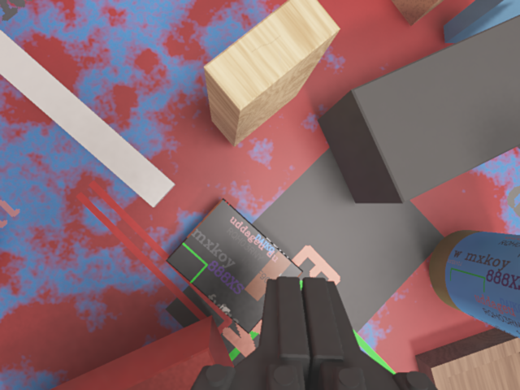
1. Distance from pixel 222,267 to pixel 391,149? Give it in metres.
0.10 meters.
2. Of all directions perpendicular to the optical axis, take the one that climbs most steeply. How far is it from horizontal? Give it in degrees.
6 degrees.
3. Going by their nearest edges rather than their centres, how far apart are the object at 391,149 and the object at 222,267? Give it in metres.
0.05 meters.
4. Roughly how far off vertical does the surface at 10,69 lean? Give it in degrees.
90 degrees.
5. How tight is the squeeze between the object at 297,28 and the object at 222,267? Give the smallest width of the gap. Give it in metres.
0.03 meters.
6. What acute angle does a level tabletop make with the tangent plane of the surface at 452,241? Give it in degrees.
90 degrees.
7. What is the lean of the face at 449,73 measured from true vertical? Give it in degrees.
90 degrees.
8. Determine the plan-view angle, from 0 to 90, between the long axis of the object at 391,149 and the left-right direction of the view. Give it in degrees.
25 degrees.
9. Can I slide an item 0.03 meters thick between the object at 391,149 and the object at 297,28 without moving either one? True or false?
False.
